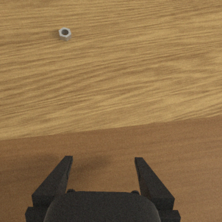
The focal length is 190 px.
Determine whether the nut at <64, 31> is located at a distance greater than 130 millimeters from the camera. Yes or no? Yes
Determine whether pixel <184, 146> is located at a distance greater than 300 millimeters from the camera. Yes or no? No
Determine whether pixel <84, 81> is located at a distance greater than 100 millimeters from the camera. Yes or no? Yes
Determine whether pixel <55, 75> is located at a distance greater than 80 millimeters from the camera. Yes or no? Yes
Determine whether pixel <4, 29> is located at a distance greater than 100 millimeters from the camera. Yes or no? Yes
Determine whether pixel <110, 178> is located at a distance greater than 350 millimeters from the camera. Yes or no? No
